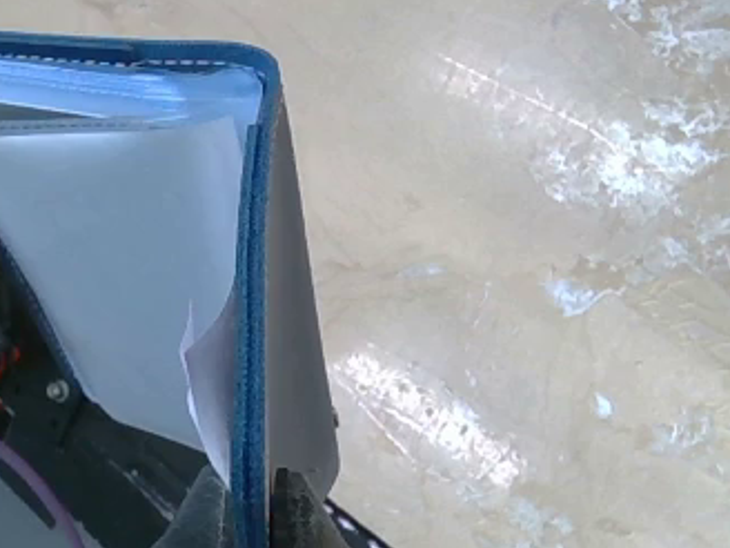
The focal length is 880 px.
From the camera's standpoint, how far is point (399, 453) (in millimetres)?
406

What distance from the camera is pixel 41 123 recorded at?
149 millimetres

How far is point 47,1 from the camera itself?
55.7 cm

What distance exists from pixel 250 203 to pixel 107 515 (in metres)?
0.416

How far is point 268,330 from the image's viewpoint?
0.377 ft

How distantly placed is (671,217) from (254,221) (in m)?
0.275

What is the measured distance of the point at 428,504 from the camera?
39.6 centimetres

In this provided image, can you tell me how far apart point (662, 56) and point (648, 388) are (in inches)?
5.12

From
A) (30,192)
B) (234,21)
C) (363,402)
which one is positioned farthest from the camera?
(234,21)

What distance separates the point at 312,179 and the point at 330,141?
0.066 ft

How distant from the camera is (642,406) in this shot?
1.170 ft

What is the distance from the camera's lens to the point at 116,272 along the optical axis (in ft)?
0.539

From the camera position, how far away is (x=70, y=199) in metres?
0.156

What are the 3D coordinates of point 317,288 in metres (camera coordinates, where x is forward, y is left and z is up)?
(0.434, 0.024, -0.008)

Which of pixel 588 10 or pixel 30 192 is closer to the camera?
pixel 30 192

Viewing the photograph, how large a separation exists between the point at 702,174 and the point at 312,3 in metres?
0.208

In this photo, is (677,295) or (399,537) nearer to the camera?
(677,295)

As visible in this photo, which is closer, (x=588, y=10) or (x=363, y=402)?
(x=588, y=10)

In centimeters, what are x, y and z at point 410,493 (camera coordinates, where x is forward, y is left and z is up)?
(40.1, -2.1, -10.1)

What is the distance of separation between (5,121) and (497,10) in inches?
11.52

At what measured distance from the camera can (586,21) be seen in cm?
38.5

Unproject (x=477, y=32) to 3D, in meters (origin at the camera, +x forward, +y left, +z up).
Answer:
(0.408, -0.048, 0.105)

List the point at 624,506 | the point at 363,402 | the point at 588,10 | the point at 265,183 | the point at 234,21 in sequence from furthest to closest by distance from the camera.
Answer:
the point at 234,21, the point at 363,402, the point at 588,10, the point at 624,506, the point at 265,183
